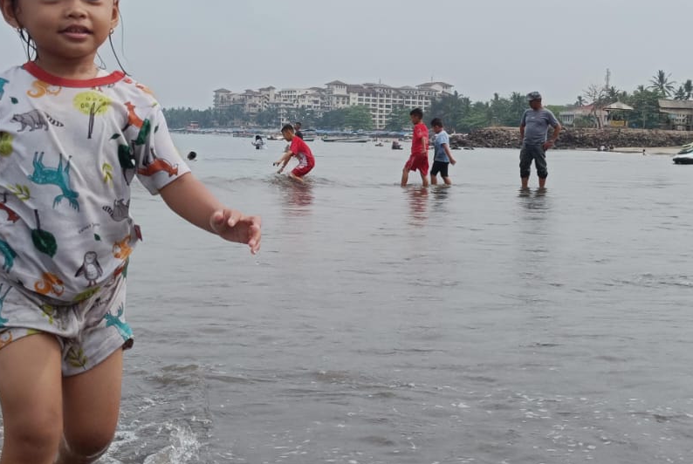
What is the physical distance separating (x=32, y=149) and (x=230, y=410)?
1.43m

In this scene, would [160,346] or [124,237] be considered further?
[160,346]

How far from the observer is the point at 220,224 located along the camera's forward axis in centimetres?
275

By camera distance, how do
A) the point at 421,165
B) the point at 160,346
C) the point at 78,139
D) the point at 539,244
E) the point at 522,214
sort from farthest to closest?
the point at 421,165 > the point at 522,214 > the point at 539,244 > the point at 160,346 > the point at 78,139

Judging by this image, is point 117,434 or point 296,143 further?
point 296,143

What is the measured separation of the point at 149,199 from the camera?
1714 centimetres

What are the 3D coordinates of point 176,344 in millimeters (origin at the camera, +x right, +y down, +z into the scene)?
(-777, 520, 4938)

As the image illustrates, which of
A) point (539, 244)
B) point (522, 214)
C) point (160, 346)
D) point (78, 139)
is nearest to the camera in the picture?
point (78, 139)

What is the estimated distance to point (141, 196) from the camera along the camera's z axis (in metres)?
18.3

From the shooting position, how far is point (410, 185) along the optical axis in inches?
877

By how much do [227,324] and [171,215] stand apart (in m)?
7.62

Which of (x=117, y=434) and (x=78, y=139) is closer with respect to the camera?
(x=78, y=139)

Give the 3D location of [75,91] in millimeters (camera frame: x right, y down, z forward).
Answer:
(-686, -360, 2759)

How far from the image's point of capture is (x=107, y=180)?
108 inches

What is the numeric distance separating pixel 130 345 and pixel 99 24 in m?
0.85

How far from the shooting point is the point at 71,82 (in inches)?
109

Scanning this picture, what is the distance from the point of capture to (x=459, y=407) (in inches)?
145

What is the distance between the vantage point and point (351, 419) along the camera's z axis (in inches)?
141

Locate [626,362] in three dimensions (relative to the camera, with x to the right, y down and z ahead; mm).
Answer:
(1193, 559, 4335)

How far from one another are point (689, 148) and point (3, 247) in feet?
156

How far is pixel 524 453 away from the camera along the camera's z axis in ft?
10.3

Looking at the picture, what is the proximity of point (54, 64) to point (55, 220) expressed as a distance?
0.42 meters

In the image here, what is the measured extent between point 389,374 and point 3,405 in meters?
1.92
